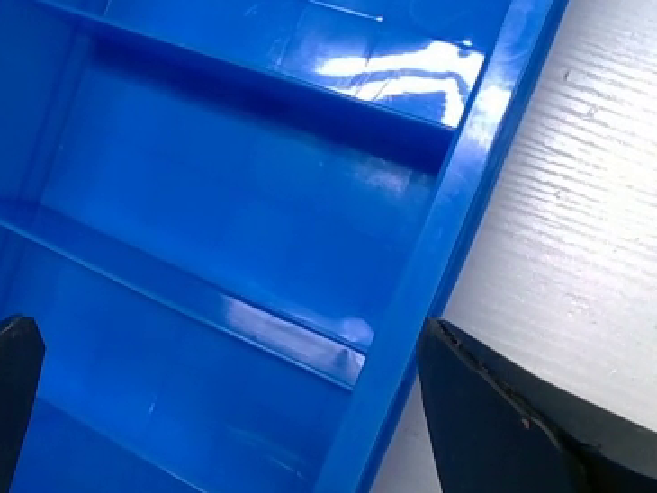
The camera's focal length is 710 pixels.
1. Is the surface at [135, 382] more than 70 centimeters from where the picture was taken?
nope
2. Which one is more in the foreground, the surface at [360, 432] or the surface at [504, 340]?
the surface at [360, 432]
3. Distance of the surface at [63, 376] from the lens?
30.8 centimeters
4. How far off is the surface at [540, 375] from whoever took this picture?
25.6 centimeters
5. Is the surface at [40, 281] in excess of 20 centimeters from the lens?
yep
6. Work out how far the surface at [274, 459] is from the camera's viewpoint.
27.8 centimeters
